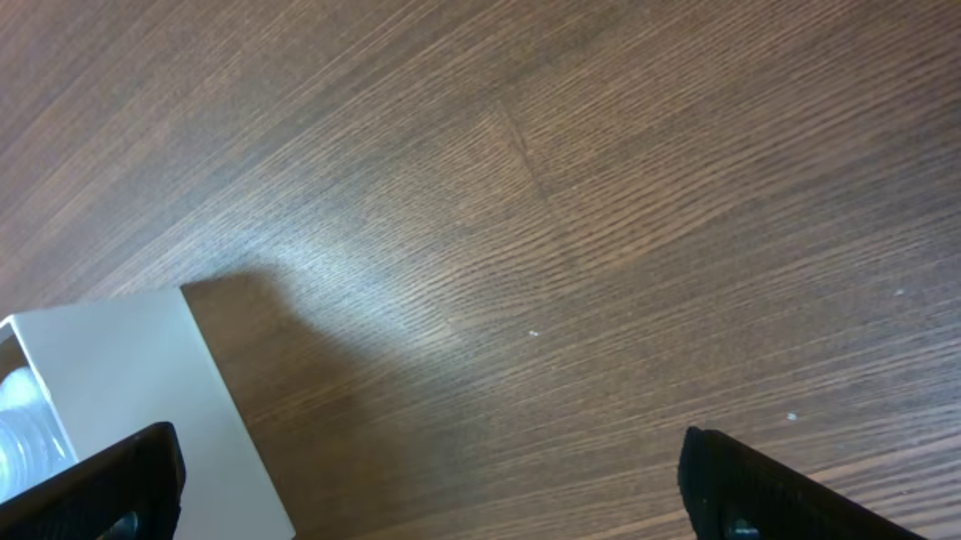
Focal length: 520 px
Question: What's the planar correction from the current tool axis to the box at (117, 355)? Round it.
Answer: left: 19 cm and down: 10 cm

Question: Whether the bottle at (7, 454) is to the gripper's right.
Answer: no

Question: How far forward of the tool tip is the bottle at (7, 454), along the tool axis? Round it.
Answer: 11 cm

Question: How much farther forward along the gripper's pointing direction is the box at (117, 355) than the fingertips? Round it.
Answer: 17 cm

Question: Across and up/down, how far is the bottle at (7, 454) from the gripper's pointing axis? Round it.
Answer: left: 21 cm and down: 11 cm

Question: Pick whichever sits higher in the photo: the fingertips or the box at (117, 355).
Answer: the box at (117, 355)

